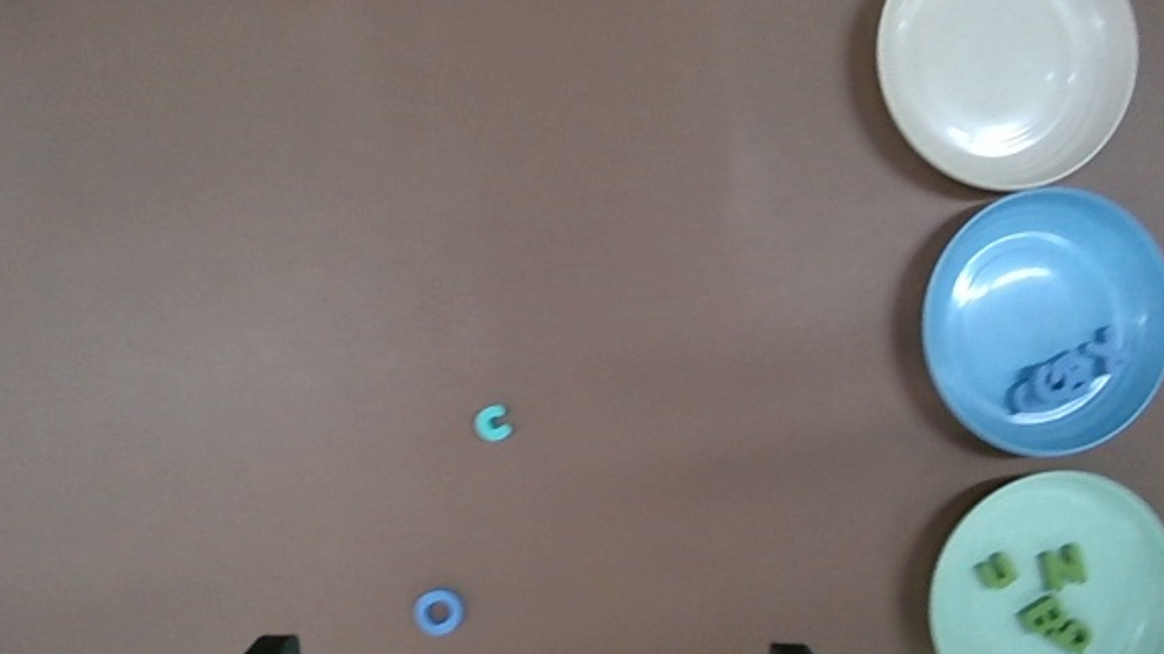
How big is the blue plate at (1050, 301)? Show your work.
Real size ≈ 19.7 cm
Edge pixels: (956, 415), (1142, 229)
Size in the image = √((1142 - 956)² + (415 - 229)²) = 263 px
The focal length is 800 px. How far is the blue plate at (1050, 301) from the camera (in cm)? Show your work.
Depth = focal length · real size / size in the image = 800 · 19.7 / 263 = 59.9 cm
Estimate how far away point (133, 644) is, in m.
0.562
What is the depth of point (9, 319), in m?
0.547
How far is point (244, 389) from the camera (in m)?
0.562
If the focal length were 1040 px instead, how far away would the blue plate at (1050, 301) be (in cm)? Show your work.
Depth = focal length · real size / size in the image = 1040 · 19.7 / 263 = 77.9 cm
